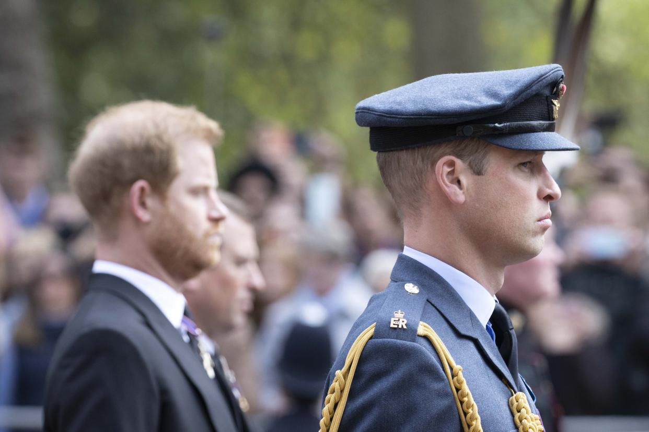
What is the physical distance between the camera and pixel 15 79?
21.3 m

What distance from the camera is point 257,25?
3198 centimetres

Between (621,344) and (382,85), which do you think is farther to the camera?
(382,85)

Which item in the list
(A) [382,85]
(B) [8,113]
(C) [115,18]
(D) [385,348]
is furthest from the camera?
(A) [382,85]

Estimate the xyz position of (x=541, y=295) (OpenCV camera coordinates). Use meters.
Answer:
(1.02, 0.37, 8.57)

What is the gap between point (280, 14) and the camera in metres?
32.0

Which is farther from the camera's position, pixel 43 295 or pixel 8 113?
pixel 8 113

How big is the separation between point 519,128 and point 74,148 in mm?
2911

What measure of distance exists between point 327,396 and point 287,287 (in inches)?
397

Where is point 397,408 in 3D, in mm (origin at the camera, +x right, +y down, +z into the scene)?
(168, 440, 4145)

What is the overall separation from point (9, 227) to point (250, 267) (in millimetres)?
7386

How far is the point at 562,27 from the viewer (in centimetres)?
771

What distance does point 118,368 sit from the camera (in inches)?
217

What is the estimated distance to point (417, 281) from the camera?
4668 mm

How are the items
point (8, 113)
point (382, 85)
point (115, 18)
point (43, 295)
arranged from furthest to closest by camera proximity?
point (382, 85) > point (115, 18) > point (8, 113) > point (43, 295)

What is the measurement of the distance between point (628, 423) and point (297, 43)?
21.3 metres

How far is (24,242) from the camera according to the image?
46.2ft

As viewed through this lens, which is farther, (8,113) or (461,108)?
(8,113)

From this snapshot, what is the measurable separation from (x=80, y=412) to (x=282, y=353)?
19.2ft

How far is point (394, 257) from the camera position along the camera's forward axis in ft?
43.9

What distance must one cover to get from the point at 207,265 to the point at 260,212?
39.6 ft

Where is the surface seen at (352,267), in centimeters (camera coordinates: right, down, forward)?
(26, 47, 1627)

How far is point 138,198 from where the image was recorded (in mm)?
6230
